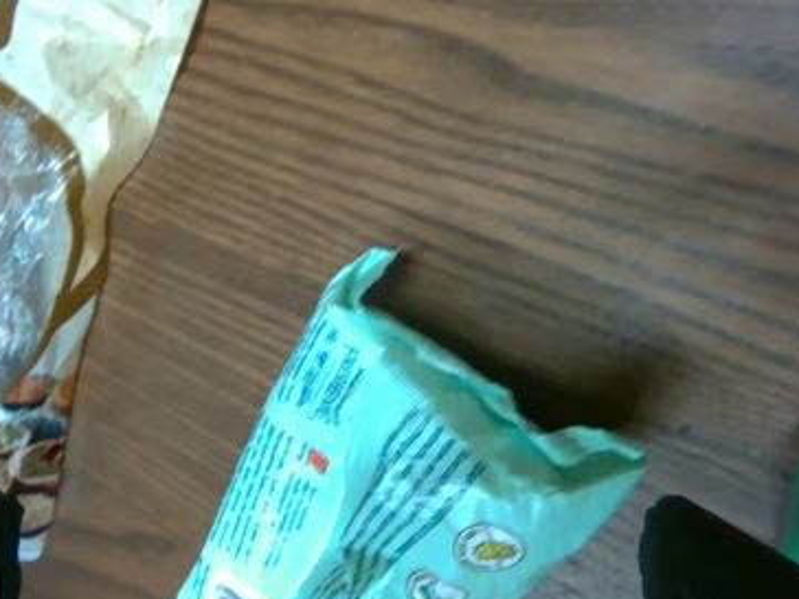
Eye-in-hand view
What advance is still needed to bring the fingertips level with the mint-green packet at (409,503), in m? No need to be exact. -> Around 0.03 m
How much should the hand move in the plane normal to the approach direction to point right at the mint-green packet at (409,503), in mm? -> Right by 12 mm; down by 25 mm
